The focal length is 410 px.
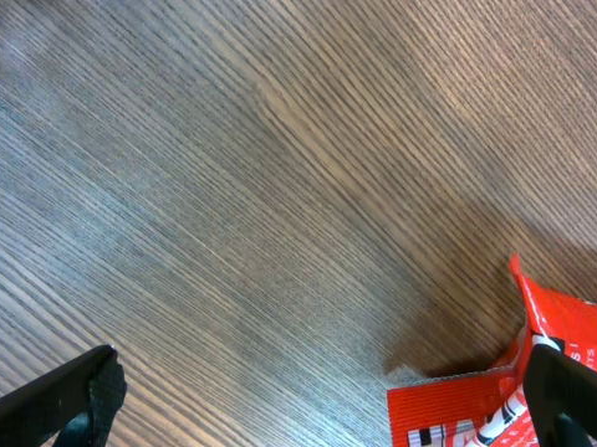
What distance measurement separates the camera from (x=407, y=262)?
17.6cm

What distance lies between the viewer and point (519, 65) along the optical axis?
150 millimetres

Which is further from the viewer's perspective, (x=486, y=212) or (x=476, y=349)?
(x=476, y=349)

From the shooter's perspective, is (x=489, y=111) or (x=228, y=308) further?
(x=228, y=308)

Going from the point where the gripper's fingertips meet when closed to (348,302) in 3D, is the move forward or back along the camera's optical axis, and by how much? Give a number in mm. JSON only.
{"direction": "forward", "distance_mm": 88}

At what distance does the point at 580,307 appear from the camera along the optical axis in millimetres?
170

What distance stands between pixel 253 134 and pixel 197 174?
2.8 centimetres

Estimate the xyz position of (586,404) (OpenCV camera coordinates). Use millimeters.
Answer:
(52, 33, 69)

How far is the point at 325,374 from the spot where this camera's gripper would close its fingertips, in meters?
0.109

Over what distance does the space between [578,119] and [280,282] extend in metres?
0.142

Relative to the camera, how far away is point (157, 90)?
6.25 inches

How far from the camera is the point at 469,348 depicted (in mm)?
188

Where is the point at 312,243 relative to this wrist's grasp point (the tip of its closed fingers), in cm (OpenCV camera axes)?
(0.1, -2.5, 8.0)

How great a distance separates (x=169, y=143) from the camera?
0.165 meters

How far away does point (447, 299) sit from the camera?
181 mm

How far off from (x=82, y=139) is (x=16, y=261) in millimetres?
65

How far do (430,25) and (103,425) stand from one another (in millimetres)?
161

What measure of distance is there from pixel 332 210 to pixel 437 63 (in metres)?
0.070

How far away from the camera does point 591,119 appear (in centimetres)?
15.5

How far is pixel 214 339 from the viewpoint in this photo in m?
0.192

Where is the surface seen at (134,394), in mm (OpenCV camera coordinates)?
(-80, 84, 203)

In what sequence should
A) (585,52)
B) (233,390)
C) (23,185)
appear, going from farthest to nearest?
1. (233,390)
2. (23,185)
3. (585,52)

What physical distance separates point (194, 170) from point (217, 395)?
0.112 m

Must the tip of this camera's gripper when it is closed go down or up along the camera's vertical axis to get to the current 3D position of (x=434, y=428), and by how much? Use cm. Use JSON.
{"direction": "down", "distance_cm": 5.1}

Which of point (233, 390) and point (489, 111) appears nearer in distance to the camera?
point (489, 111)

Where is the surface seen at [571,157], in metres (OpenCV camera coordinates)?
(0.113, -0.028, 0.159)

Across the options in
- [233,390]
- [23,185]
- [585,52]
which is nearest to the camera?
[585,52]
